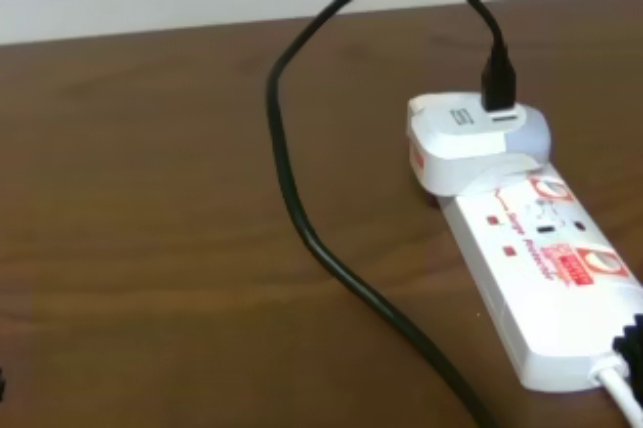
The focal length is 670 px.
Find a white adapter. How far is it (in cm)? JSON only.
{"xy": [566, 295], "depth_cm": 28.1}
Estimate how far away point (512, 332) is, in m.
0.28
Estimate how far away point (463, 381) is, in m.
0.28
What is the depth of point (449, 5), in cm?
62.0
